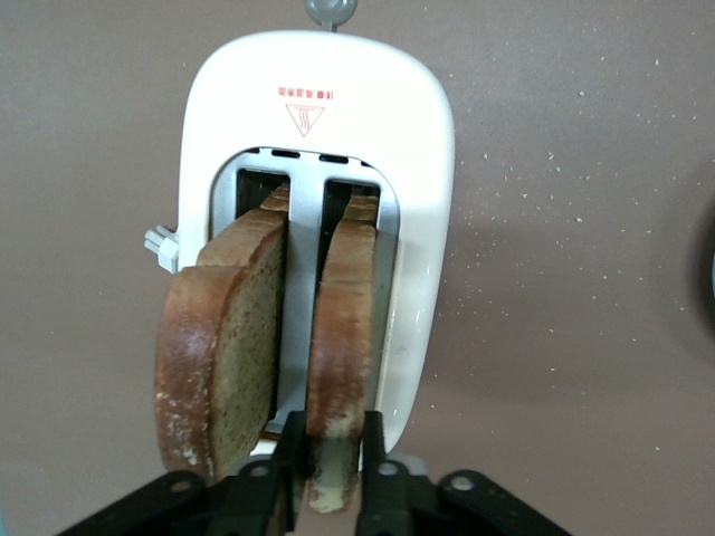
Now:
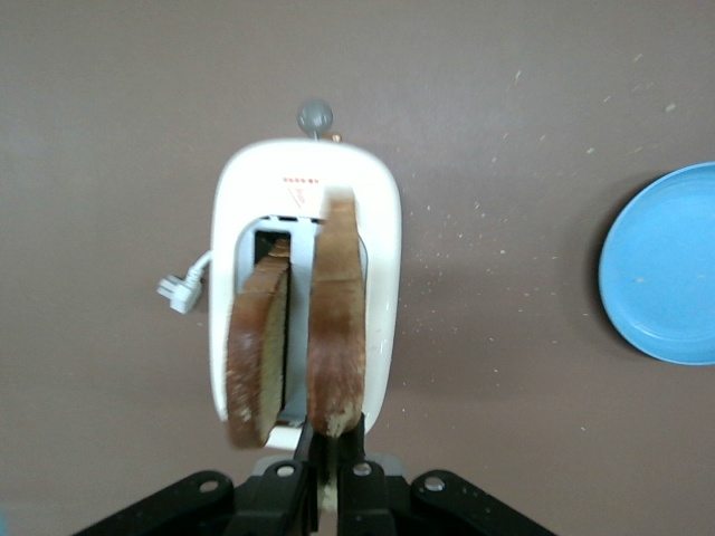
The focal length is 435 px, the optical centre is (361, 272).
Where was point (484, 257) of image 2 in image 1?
[553, 225]
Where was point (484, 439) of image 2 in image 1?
[528, 448]
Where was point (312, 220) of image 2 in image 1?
[320, 156]
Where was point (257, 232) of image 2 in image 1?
[241, 172]
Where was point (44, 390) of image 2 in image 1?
[24, 348]
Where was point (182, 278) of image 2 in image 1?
[173, 230]
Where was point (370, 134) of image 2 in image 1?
[415, 52]
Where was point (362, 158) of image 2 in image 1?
[402, 61]
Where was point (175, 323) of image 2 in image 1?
[165, 283]
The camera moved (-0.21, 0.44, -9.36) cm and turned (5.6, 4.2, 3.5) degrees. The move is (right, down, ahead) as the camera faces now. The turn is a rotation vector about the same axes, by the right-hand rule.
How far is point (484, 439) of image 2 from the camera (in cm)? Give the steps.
Match in image 1: (528, 448)
Lens distortion: small
With the camera's turn undone = (528, 448) rotated by (-5.6, -4.2, -3.5) degrees = (511, 484)
Parallax in y = 484 − 439 = 45 px
Pixels from centre = 484 − 272 = 212 px
Depth = (focal length × move down − pixels from centre × move ahead) / parallax = (435 × 0.44 − 212 × (-9.36)) / 45 = (191.4 − (-1984.32)) / 45 = 2175.72 / 45 = 48.3 cm
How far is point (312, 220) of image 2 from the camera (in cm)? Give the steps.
Match in image 1: (320, 156)
Lens distortion: small
With the camera's turn undone = (320, 156) rotated by (-5.6, -4.2, -3.5) degrees = (283, 203)
Parallax in x = 283 − 312 = -29 px
Pixels from centre = 283 − 361 = -78 px
Depth = (focal length × move right − pixels from centre × move ahead) / parallax = (435 × (-0.21) − (-78) × (-9.36)) / (-29) = (-91.35 − 730.08) / (-29) = -821.43 / (-29) = 28.3 cm
